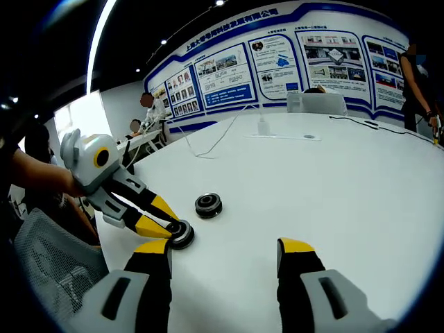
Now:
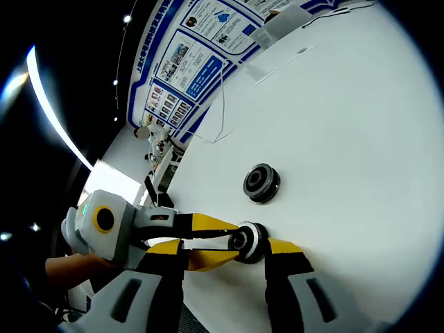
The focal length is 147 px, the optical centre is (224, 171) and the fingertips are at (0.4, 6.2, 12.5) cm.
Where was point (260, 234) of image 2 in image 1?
[189, 233]
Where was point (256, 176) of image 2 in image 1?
[208, 199]
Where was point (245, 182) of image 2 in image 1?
[199, 197]
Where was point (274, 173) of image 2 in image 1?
[219, 205]
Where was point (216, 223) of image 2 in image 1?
[167, 210]
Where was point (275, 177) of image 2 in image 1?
[218, 207]
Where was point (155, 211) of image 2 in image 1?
[131, 176]
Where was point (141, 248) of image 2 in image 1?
[108, 193]
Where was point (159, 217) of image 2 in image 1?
[132, 182]
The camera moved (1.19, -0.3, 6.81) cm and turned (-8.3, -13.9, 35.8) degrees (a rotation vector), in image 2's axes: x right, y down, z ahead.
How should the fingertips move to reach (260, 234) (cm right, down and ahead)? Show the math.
Same point in image 1: (189, 233)
Lens distortion: too large to triangulate
Estimated depth: about 12.2 cm
Right of the camera: about 3.3 cm
Down from the camera: about 5.7 cm
From the fingertips = (right, down, depth) - fingertips = (3.3, 5.7, 12.2) - (0.4, 6.2, 12.5) = (2.9, -0.5, -0.3) cm
Is that point where the fingertips would close? maybe
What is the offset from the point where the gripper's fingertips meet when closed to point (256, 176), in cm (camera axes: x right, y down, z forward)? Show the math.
Same point in image 1: (208, 199)
Lens distortion: small
Corrected for the turn = (208, 199) rotated by (8.3, 13.9, -35.8) degrees = (255, 172)
Shift in y = 172 - 176 = -4 px, too small to triangulate
Estimated depth: about 16.4 cm
Right of the camera = (x - centre x) * depth / focal length = (256 - 224) * 16.4 / 147 = 3.6 cm
Down from the camera = (y - centre y) * depth / focal length = (176 - 171) * 16.4 / 147 = 0.6 cm
From the fingertips = (right, down, depth) - fingertips = (3.6, 0.6, 16.4) - (0.4, 6.2, 12.5) = (3.2, -5.6, 3.9) cm
Is that point where the fingertips would close? no
